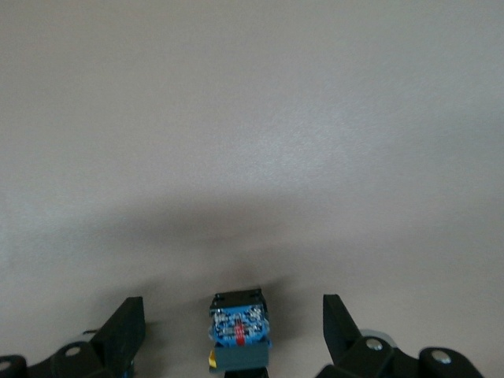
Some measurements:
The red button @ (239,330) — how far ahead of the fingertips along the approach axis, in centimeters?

Approximately 1.1 centimeters.

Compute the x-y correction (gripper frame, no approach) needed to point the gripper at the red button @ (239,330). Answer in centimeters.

0.2 centimeters to the right, then 2.4 centimeters down.

